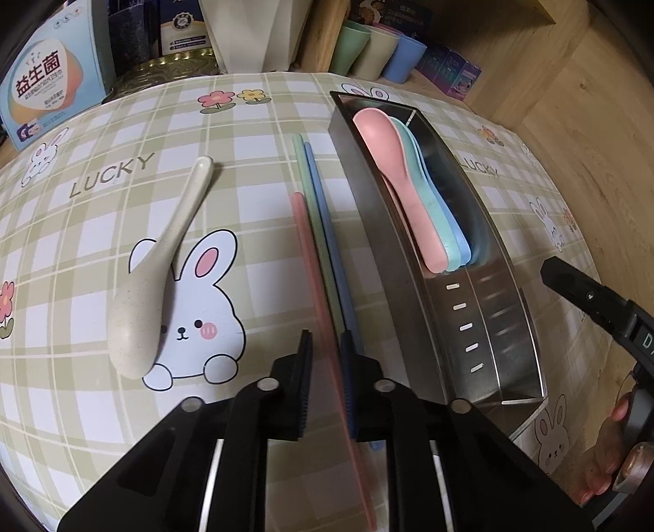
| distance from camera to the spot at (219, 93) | 21.4cm. |
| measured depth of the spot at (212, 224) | 14.8cm. |
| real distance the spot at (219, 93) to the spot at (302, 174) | 16.7cm. |
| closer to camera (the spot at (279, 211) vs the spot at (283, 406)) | The spot at (283, 406). |
